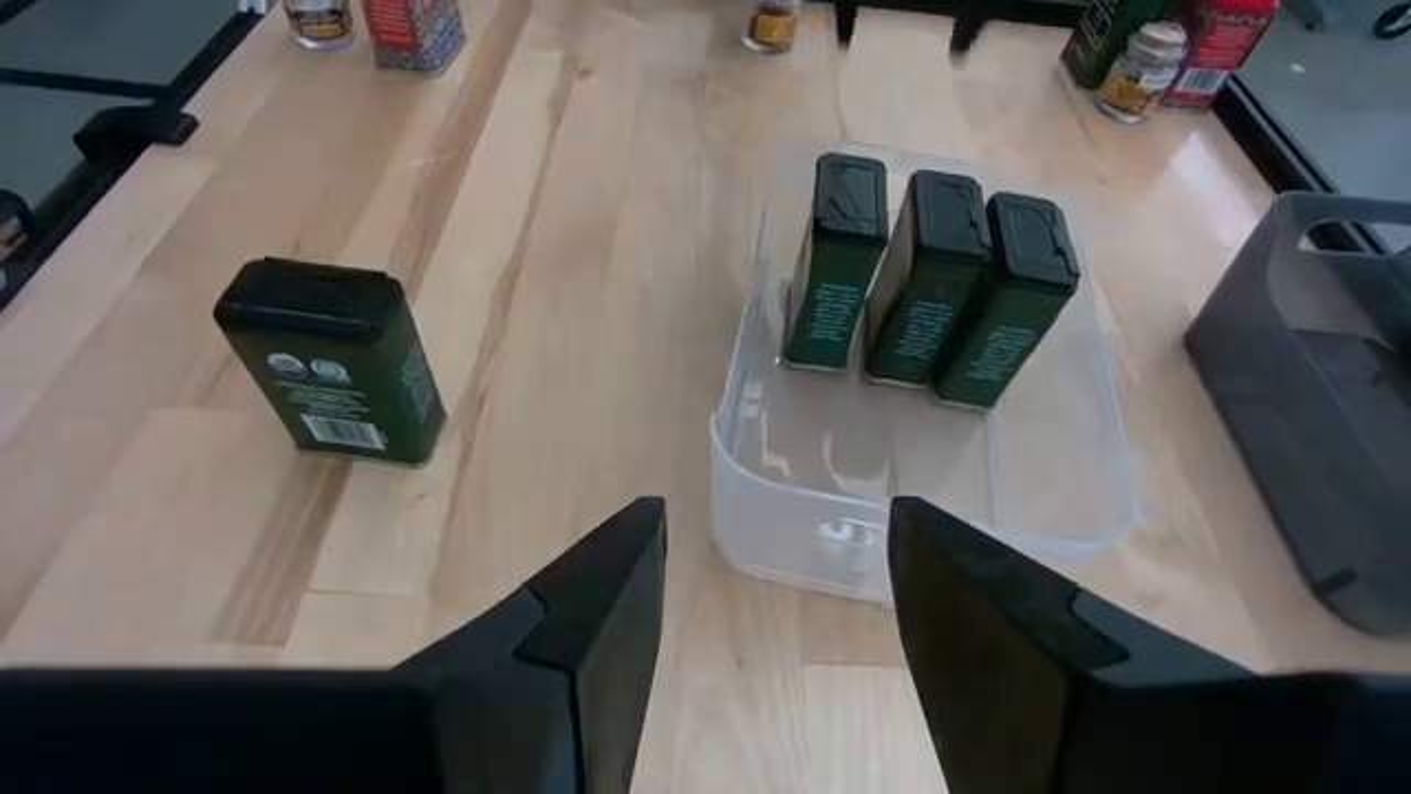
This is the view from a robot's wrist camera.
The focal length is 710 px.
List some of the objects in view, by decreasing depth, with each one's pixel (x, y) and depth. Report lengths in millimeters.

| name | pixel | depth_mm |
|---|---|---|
| glass spice jar | [1154, 56] | 492 |
| clear plastic bin | [808, 466] | 317 |
| gray plastic basket | [1304, 353] | 302 |
| green spice tin | [845, 241] | 286 |
| green spice tin | [940, 248] | 284 |
| green spice tin | [1037, 274] | 280 |
| green spice tin | [338, 356] | 245 |

